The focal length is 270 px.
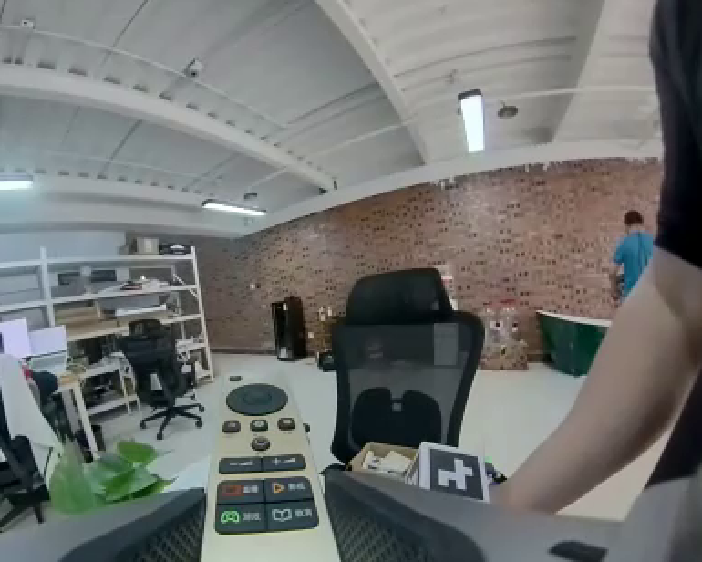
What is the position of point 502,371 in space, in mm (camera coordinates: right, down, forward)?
(2085, 1105, 3579)

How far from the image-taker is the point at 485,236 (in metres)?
3.950

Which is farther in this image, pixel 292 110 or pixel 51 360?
pixel 292 110

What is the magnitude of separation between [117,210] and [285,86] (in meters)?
2.684

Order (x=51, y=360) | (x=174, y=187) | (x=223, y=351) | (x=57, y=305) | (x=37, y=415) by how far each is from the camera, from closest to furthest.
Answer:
(x=37, y=415), (x=51, y=360), (x=57, y=305), (x=174, y=187), (x=223, y=351)

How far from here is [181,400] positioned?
231.6cm

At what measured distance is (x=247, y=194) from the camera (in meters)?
3.637

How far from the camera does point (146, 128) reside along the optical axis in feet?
6.731

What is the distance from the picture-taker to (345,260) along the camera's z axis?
4.571 metres

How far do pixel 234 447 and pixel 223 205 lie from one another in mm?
3887

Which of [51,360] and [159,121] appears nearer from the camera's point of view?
[51,360]

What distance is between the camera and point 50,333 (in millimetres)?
1338

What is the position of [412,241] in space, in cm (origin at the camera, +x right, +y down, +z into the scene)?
(91.3, -58.0, 426.7)

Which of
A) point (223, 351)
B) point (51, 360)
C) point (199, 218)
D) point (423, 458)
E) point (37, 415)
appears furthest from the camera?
point (223, 351)

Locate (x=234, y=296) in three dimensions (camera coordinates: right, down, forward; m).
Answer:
(-2.334, 0.261, 5.237)

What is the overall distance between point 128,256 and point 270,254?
2723 mm

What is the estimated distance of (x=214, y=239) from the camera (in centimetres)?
547.7

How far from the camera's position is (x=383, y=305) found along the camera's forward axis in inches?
38.69

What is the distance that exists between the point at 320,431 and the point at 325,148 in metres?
3.346

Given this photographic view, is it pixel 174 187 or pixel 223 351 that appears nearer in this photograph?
pixel 174 187

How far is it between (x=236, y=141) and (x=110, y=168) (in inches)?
59.93

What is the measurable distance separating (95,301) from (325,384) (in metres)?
2.941

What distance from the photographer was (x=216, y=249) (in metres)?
5.453
